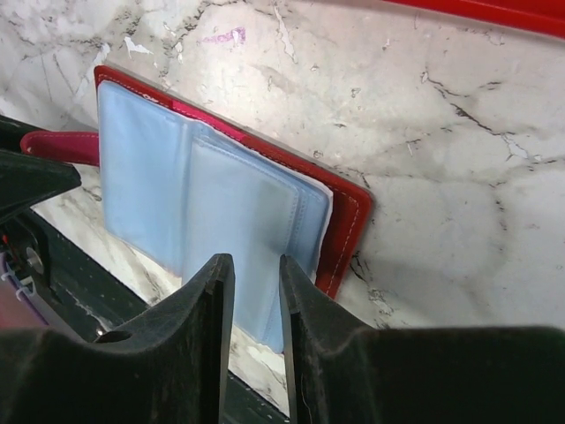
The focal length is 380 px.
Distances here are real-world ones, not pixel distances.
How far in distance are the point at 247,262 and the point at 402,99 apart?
95 mm

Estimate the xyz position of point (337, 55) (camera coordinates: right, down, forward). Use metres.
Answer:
(0.018, -0.051, 0.125)

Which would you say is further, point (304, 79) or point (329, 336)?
point (304, 79)

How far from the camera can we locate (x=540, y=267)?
4.49 inches

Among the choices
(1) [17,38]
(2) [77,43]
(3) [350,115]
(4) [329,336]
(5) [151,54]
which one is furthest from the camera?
(1) [17,38]

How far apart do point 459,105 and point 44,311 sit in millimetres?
484

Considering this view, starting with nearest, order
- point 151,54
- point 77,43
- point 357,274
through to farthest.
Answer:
point 357,274 < point 151,54 < point 77,43

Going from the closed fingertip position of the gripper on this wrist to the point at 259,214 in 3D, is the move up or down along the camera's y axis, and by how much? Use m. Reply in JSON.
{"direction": "up", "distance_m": 0.019}

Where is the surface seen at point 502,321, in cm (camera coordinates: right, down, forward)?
(7.2, 3.6, 12.7)

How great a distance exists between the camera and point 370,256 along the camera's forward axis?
0.15 m

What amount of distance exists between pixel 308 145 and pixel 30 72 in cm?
21.9

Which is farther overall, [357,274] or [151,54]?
[151,54]

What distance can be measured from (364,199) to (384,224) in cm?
1.2

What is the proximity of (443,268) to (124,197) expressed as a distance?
0.16 metres

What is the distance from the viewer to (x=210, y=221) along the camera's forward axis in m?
0.18

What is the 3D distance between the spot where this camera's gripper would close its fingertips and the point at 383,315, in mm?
56

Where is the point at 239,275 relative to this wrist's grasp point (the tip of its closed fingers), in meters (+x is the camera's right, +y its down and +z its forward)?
(-0.010, 0.010, 0.031)

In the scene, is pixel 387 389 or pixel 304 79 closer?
pixel 387 389

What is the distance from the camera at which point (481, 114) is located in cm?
10.8

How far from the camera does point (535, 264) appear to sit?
0.376 feet

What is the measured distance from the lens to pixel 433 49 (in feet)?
0.36

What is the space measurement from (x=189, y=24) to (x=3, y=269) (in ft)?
1.52

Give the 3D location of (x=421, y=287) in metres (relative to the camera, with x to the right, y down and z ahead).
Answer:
(0.050, 0.027, 0.140)

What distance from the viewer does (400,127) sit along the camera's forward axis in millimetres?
123

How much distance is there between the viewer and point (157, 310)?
9.0 cm

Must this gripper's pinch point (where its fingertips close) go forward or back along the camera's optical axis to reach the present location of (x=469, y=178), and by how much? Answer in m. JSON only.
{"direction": "back", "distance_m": 0.033}

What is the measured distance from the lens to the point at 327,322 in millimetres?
81
